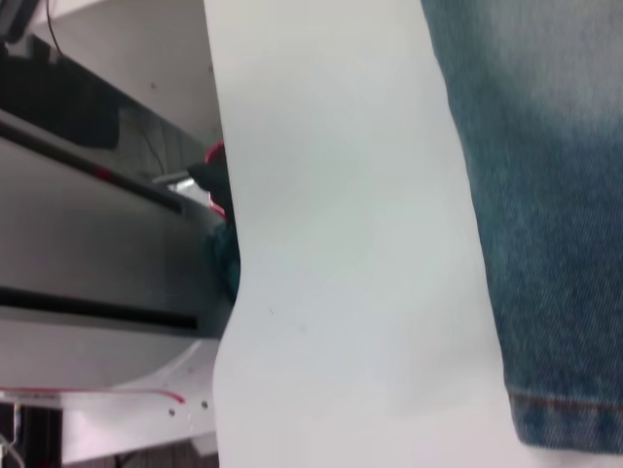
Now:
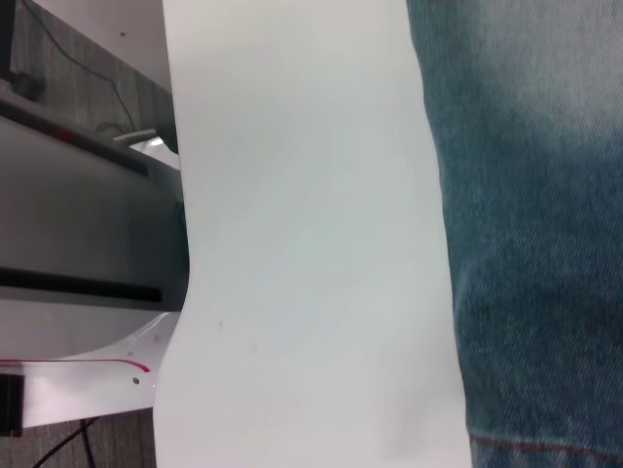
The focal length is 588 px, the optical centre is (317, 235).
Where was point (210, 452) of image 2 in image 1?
[269, 431]
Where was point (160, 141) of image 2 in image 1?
[191, 182]
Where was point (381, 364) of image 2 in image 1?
[422, 339]
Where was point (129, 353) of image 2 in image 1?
[165, 384]
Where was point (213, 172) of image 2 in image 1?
[261, 181]
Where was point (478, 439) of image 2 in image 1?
[515, 396]
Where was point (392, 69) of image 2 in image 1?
[418, 82]
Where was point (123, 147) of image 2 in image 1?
[157, 187]
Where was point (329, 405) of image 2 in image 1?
[376, 380]
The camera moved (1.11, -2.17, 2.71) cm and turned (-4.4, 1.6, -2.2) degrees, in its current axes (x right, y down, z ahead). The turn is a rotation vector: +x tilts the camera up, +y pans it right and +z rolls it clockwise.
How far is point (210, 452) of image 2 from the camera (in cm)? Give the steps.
Same point in image 1: (269, 431)
Lens distortion: small
With the camera's turn undone = (269, 431) rotated by (4.4, -1.6, 2.2) degrees = (247, 380)
Parallax in y = 380 - 452 = -72 px
Pixels from centre = 380 - 235 = 145 px
Depth = (focal length * move down - pixels from centre * move ahead) / parallax = (588 * (-2.17) - 145 * 2.71) / (-72) = (-1275.96 - 392.95) / (-72) = -1668.91 / (-72) = 23.2 cm
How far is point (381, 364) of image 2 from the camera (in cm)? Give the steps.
Same point in image 1: (422, 339)
Lens distortion: small
With the camera's turn undone = (422, 339) rotated by (4.4, -1.6, 2.2) degrees = (401, 296)
Parallax in y = 296 - 364 = -68 px
Pixels from centre = 296 - 235 = 61 px
Depth = (focal length * move down - pixels from centre * move ahead) / parallax = (588 * (-2.17) - 61 * 2.71) / (-68) = (-1275.96 - 165.31) / (-68) = -1441.27 / (-68) = 21.2 cm
